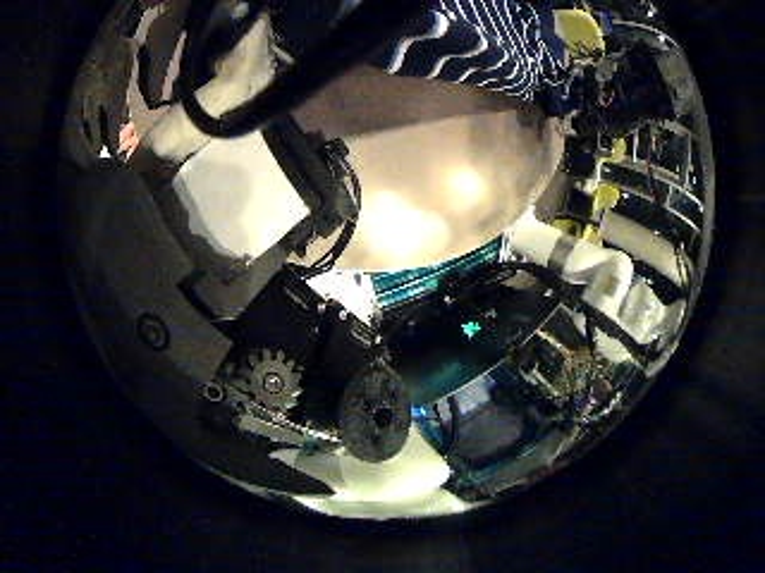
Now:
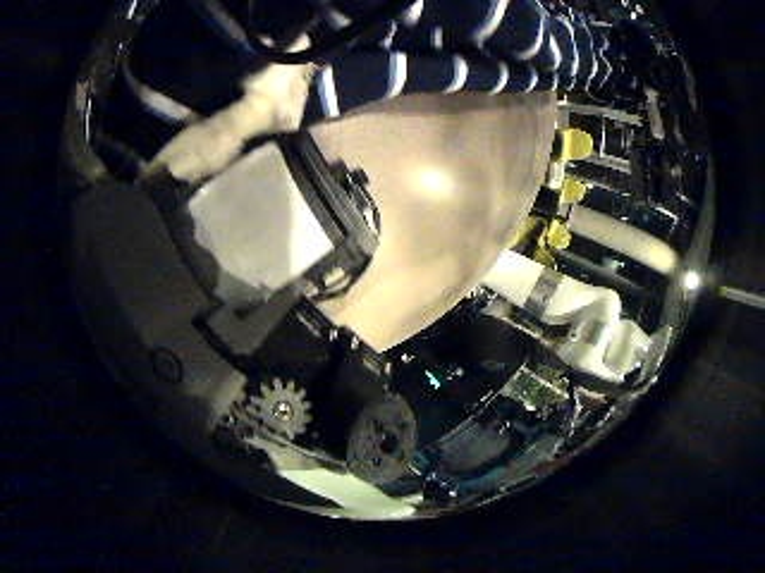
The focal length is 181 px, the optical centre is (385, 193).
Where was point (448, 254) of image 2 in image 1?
[485, 187]
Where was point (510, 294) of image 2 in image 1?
[535, 254]
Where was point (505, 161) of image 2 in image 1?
[521, 134]
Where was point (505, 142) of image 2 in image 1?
[520, 121]
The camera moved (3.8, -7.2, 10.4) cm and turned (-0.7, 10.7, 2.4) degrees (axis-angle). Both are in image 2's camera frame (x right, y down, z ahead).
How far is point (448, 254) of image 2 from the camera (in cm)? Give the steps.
In image 1: (485, 187)
Lens distortion: too large to triangulate
Estimated depth ≈ 15.7 cm
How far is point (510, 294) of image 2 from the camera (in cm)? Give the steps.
In image 1: (535, 254)
Lens distortion: too large to triangulate
Estimated depth ≈ 26.9 cm
